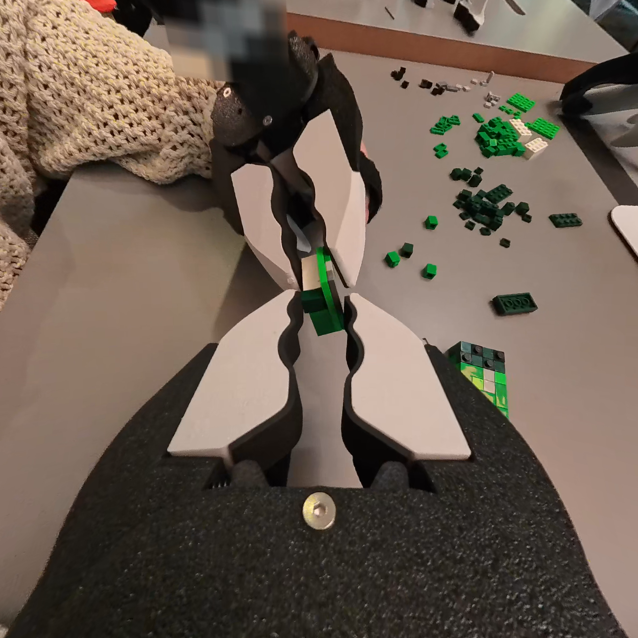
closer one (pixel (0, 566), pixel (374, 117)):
Pixel (0, 566)
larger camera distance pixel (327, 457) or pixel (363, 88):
Pixel (363, 88)
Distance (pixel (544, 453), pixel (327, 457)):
5.8 inches
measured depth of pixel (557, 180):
12.8 inches
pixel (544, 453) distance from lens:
7.4 inches
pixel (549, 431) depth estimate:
7.6 inches
